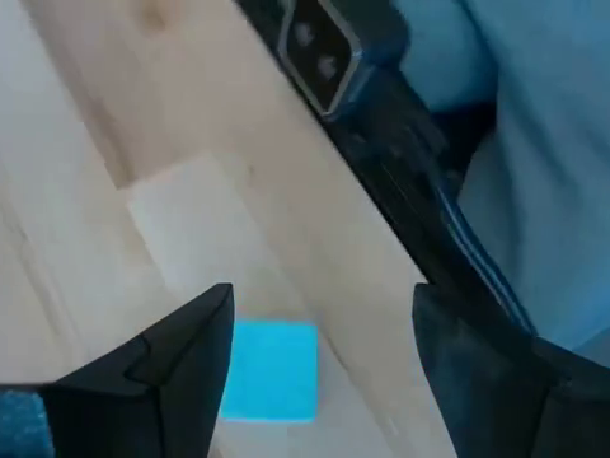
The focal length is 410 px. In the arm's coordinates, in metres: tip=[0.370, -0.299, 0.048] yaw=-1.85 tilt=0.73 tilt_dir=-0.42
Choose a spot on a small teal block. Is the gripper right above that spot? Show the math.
Small teal block: pixel (267, 369)
Spot straight below the gripper: (310, 320)
Error right in the picture ≈ -0.013 m
Error up in the picture ≈ -0.015 m
Picture right, in the arm's axes = (cos(yaw), sin(yaw)) = (cos(-1.85), sin(-1.85)) = (-0.276, -0.961)
Picture up, in the arm's axes = (-sin(yaw), cos(yaw)) = (0.961, -0.276)
Move = error right * picture right + error up * picture up = -0.013 * (-0.276, -0.961) + (-0.015) * (0.961, -0.276) = (-0.011, 0.017) m
Goal = tip + move = (0.370, -0.299) + (-0.011, 0.017) = (0.359, -0.282) m
Distance to move = sqrt((-0.011)^2 + 0.017^2) = 0.02025 m
Lined up (within 0.02 m)? 0.02025 >= 0.02, so no
